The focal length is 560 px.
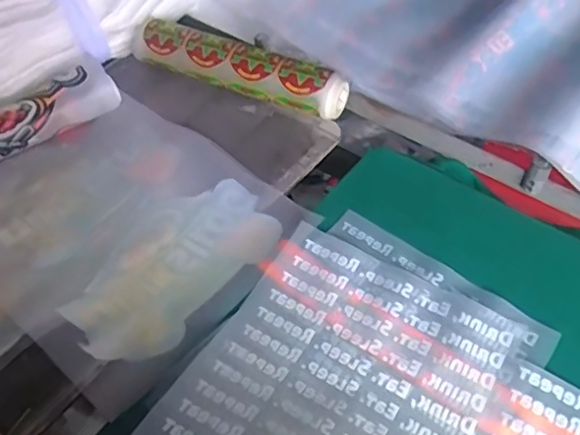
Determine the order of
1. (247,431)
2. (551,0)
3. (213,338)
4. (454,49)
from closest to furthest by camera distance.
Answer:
(247,431) → (213,338) → (454,49) → (551,0)

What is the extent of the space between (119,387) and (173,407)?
82 millimetres

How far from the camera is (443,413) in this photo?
0.545m

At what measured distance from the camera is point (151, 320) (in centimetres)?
63.2

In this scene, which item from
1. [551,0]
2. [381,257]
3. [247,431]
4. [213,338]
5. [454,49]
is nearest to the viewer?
[247,431]

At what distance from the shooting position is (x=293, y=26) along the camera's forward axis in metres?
0.874

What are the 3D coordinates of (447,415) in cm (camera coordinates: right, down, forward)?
(15.4, 19.3, 54.4)

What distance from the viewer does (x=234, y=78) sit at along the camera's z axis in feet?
2.728

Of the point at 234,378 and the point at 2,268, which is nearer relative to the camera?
the point at 234,378

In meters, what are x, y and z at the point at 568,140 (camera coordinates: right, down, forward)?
(0.347, -0.096, 0.694)

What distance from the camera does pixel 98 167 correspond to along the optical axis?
765mm

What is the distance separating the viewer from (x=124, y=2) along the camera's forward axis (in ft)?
2.732

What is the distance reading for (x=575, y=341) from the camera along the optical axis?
664mm

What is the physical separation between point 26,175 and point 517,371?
26.03 inches

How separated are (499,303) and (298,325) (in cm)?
22.3

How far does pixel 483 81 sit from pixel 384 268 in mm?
321

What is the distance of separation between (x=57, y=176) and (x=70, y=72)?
0.510ft

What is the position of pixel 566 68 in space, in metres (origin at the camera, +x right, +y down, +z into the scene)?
(0.403, -0.217, 0.811)

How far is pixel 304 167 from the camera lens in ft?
2.487

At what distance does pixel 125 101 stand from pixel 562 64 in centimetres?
64.9

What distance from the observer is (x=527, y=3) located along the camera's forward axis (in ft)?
3.031

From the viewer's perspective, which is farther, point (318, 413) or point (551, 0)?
point (551, 0)

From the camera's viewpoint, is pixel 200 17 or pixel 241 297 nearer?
pixel 241 297
